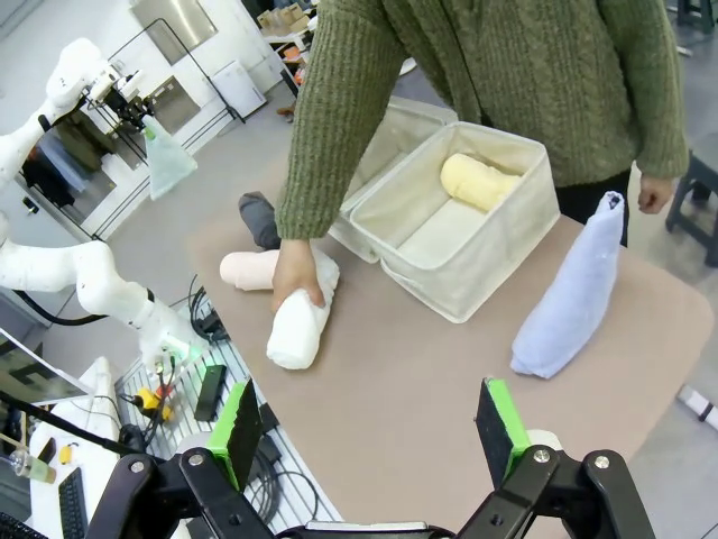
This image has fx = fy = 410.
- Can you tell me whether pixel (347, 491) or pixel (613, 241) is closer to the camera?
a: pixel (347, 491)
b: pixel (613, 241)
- b: pixel (613, 241)
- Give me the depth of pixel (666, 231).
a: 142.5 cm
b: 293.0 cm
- a: 142.5 cm
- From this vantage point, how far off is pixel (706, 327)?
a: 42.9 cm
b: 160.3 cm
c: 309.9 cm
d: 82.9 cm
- a: 42.9 cm
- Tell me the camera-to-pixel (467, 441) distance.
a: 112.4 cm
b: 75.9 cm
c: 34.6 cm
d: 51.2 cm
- d: 51.2 cm
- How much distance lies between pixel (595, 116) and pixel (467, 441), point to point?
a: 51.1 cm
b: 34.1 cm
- a: 51.1 cm
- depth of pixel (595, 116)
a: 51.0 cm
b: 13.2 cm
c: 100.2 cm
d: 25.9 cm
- a: 51.0 cm
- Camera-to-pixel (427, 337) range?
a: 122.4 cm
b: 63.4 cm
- b: 63.4 cm
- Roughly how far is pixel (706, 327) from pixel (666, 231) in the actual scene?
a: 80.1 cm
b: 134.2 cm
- b: 134.2 cm
